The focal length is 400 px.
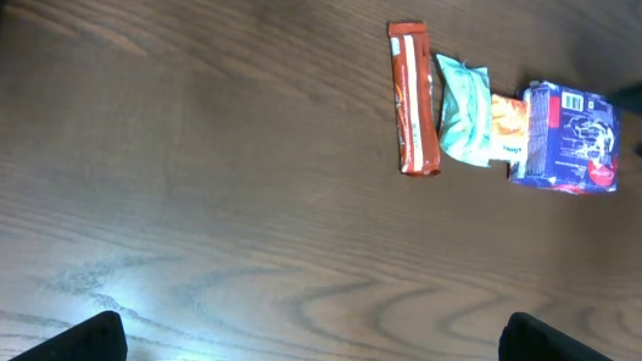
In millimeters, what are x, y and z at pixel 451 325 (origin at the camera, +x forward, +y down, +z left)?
(483, 178, -160)

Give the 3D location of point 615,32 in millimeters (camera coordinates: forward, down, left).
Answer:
(592, -216, -430)

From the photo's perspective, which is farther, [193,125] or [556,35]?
[556,35]

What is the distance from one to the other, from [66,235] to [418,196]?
366 millimetres

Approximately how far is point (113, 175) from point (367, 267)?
27.8cm

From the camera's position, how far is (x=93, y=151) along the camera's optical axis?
353 millimetres

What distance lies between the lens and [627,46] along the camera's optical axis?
0.60m

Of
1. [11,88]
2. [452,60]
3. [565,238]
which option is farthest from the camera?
[565,238]

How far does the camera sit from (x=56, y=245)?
1.119 feet

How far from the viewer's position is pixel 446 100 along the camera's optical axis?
18.29 inches

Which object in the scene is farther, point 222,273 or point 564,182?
point 564,182

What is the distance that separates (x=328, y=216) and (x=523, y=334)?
13.65 inches

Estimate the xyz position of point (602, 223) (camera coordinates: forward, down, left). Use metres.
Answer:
(0.576, 0.063, -0.407)

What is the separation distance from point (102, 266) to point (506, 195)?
0.47m

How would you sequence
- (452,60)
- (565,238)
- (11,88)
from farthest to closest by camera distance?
(565,238) → (452,60) → (11,88)

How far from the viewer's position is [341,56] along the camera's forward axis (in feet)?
1.44

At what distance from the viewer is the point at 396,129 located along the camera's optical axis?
46.2 centimetres

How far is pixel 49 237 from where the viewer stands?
339mm

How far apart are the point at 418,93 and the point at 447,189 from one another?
0.400ft

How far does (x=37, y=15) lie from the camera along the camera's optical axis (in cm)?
34.1

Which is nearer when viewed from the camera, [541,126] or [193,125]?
[193,125]

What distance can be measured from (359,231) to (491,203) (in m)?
0.19

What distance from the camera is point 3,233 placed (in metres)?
0.33
